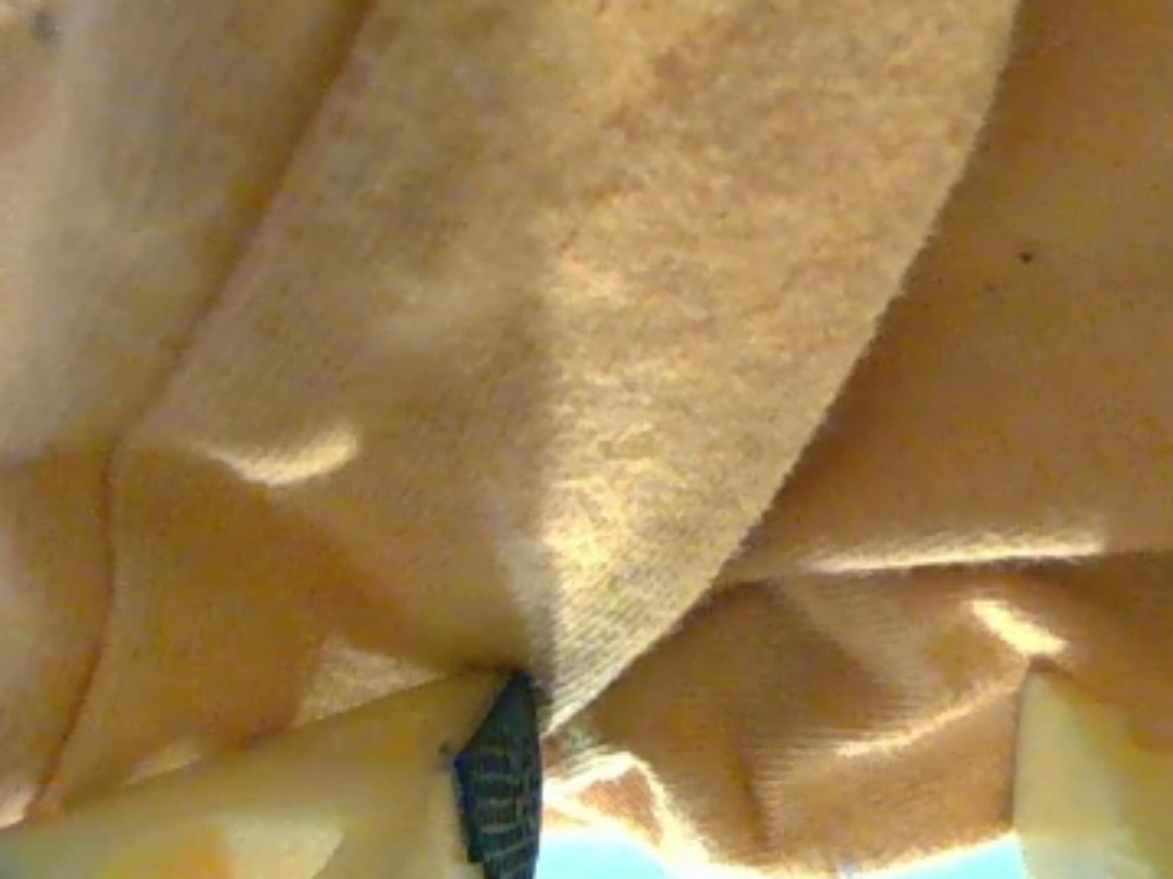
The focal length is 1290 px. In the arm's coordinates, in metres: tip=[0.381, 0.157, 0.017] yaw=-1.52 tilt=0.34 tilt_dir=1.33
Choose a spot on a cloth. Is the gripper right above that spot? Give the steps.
Cloth: at (887, 80)
Where the gripper would land: (797, 690)
Error right in the picture ≈ 0.005 m
Error up in the picture ≈ 0.048 m
Picture right, in the arm's axes = (cos(yaw), sin(yaw)) = (cos(-1.52), sin(-1.52)) = (0.051, -0.999)
Picture up, in the arm's axes = (-sin(yaw), cos(yaw)) = (0.999, 0.051)
Move = error right × picture right + error up × picture up = 0.005 × (0.051, -0.999) + 0.048 × (0.999, 0.051) = (0.048, -0.003) m
New position = tip + move = (0.381, 0.157) + (0.048, -0.003) = (0.429, 0.154) m
Length of the move = √(0.048² + (-0.003)²) = 0.048 m
Lined up (within 0.02 m)? 0.048 ≥ 0.02, so no
